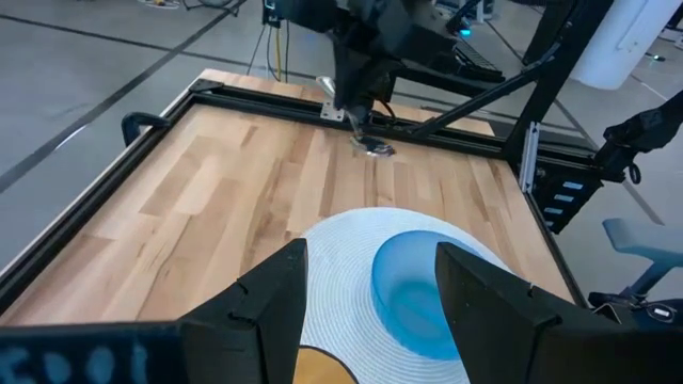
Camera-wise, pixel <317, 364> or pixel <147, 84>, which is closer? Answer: Pixel <317, 364>, I think.
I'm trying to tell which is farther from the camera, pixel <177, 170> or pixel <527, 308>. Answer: Pixel <177, 170> is further away.
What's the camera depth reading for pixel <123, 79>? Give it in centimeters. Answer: Roughly 237.5 cm.
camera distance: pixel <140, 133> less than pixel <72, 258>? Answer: No
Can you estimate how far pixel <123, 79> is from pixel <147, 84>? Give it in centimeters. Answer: About 18.2 cm.
